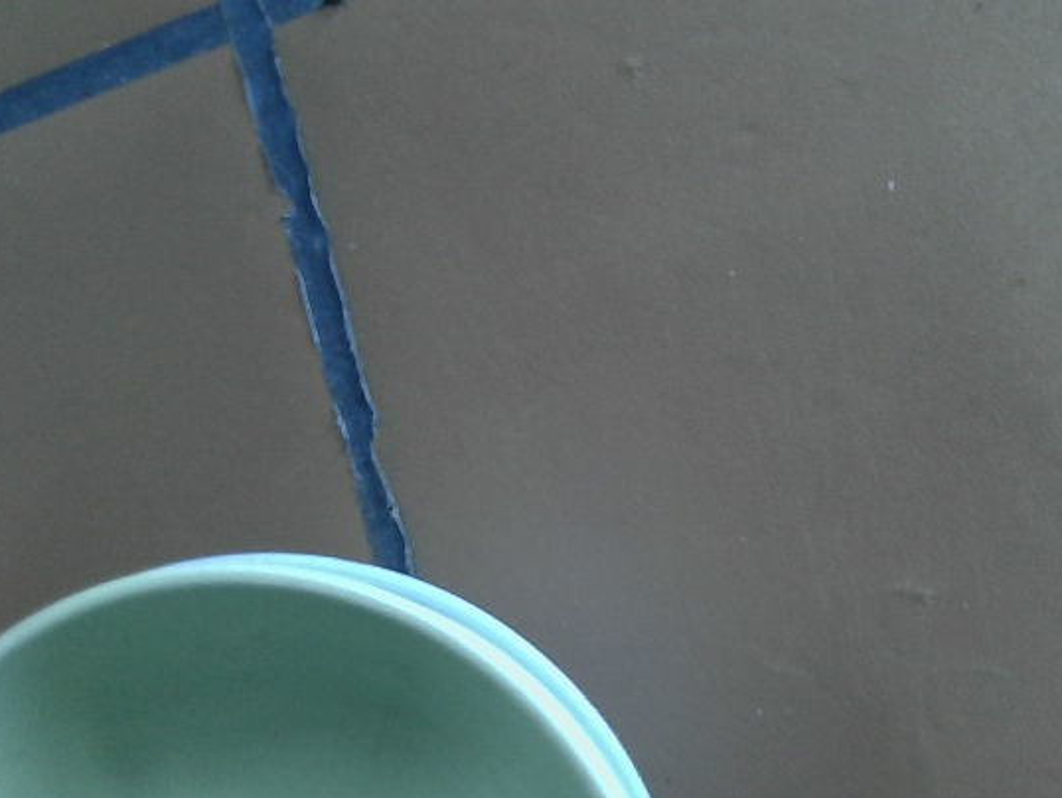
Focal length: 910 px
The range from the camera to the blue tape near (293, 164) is two hundred seven millimetres.
